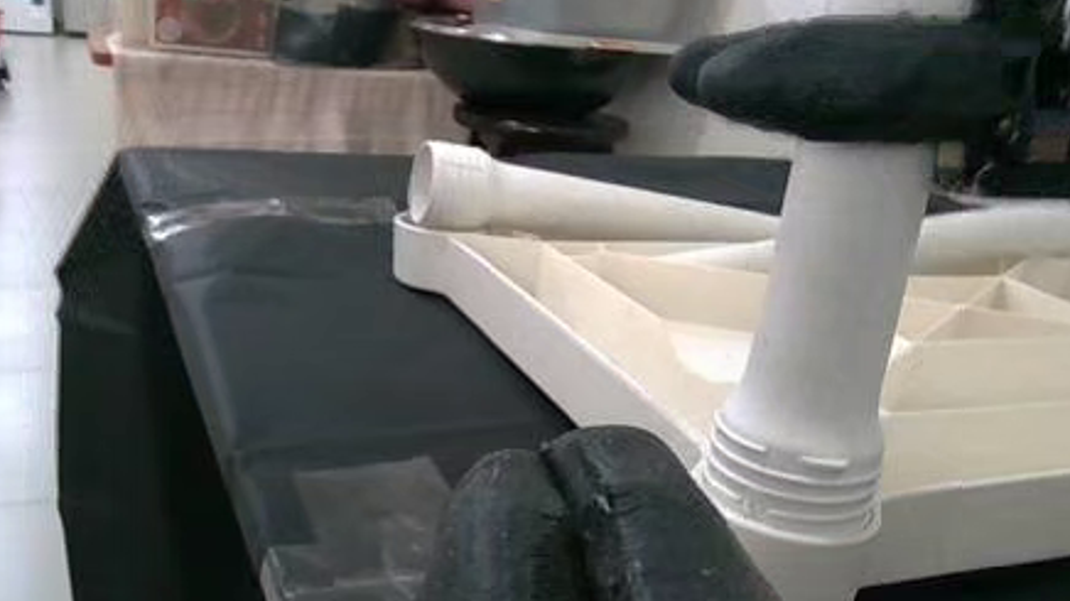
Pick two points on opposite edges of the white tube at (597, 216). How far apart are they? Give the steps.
Actual size ≈ 18.2 cm
Endpoints: (411, 180), (714, 240)
Size in the image = √((714 - 411)² + (240 - 180)²) = 309 px
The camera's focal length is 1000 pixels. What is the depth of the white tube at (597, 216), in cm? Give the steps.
Distance from the camera = focal length × actual size / size in the image = 1000 × 18.2 / 309 = 58.9 cm
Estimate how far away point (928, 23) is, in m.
0.201
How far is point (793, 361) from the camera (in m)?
0.227
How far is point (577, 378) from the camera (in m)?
0.420
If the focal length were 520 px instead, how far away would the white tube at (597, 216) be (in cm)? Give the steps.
Distance from the camera = focal length × actual size / size in the image = 520 × 18.2 / 309 = 30.6 cm
